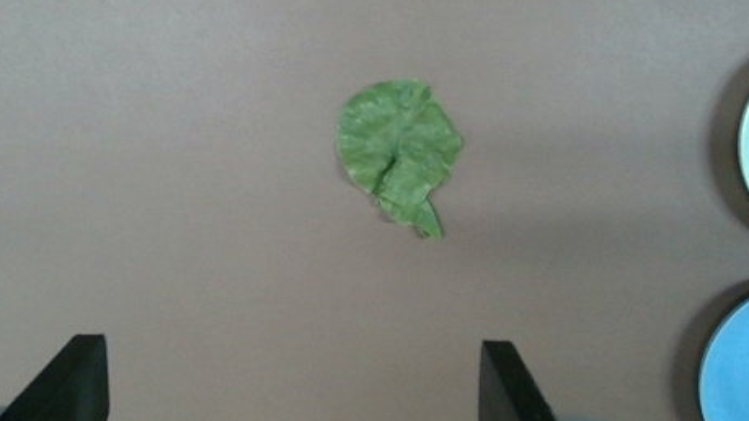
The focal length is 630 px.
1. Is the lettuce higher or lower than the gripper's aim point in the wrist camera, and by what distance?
0.4 inches up
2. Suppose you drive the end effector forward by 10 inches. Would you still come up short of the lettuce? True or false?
True
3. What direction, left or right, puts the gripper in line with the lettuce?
Right
